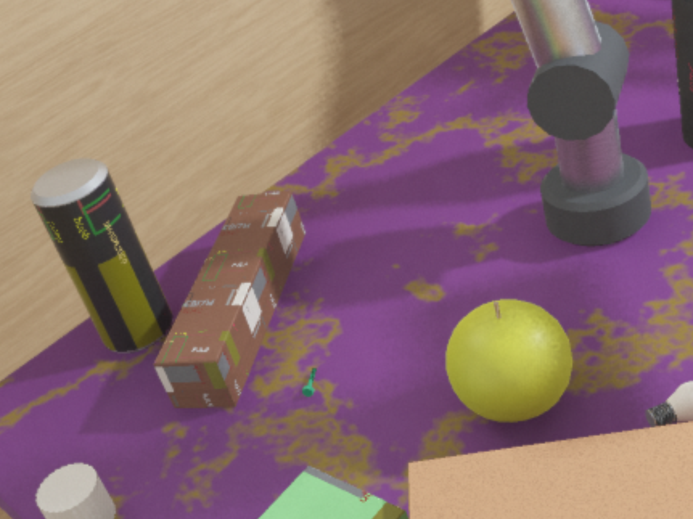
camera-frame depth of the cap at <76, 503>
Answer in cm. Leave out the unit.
60.9

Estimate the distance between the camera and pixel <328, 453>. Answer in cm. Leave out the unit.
63.3

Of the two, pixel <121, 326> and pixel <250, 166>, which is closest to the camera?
pixel <121, 326>

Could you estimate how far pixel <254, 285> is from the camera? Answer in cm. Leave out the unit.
72.8

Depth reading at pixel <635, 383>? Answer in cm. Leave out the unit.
61.8

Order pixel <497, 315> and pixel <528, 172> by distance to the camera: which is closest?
pixel <497, 315>

